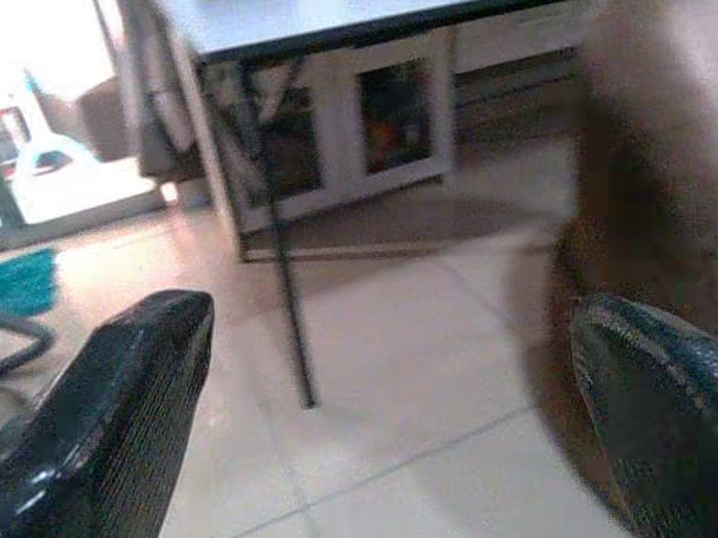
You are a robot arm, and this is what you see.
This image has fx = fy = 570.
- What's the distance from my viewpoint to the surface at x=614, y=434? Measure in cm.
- 9.0 cm.
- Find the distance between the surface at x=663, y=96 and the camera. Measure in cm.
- 59.1 cm.
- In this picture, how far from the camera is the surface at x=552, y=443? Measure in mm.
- 955 mm.
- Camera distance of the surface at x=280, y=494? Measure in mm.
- 939 mm.
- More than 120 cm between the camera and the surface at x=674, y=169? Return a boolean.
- False
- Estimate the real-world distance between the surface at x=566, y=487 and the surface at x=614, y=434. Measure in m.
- 0.915 m.
